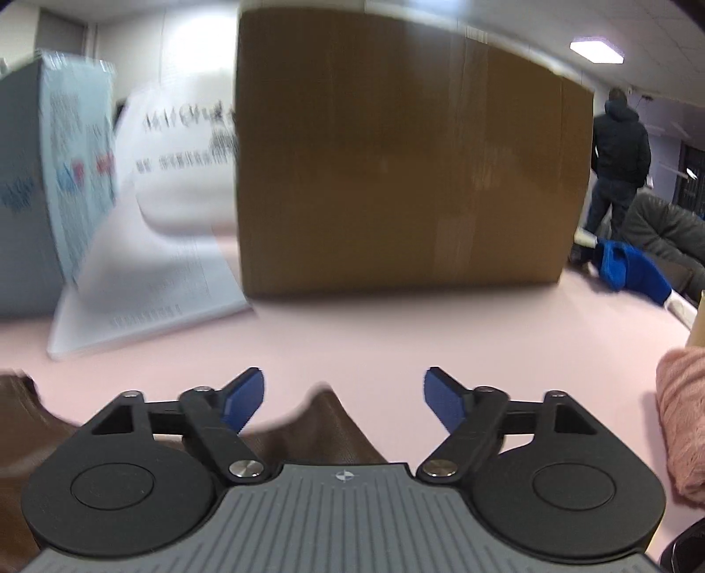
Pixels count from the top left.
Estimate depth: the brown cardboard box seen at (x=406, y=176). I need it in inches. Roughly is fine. The brown cardboard box seen at (x=406, y=176) appears at a camera distance of 12 inches.
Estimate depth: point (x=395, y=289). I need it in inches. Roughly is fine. Point (x=395, y=289) appears at a camera distance of 15 inches.
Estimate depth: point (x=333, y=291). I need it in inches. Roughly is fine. Point (x=333, y=291) appears at a camera distance of 14 inches.
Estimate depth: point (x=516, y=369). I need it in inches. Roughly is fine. Point (x=516, y=369) appears at a camera distance of 10 inches.
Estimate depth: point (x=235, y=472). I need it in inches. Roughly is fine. Point (x=235, y=472) appears at a camera distance of 2 inches.
